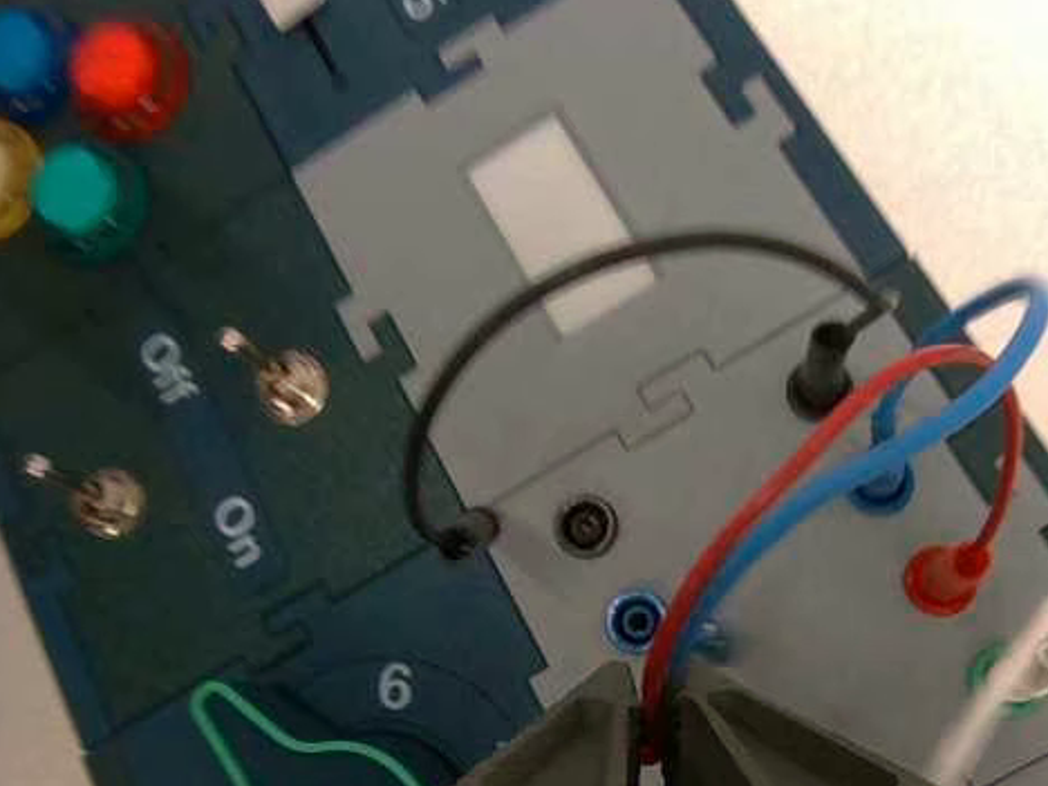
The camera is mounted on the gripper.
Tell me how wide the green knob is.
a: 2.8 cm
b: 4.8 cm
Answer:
a
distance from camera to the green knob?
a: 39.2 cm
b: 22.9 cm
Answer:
b
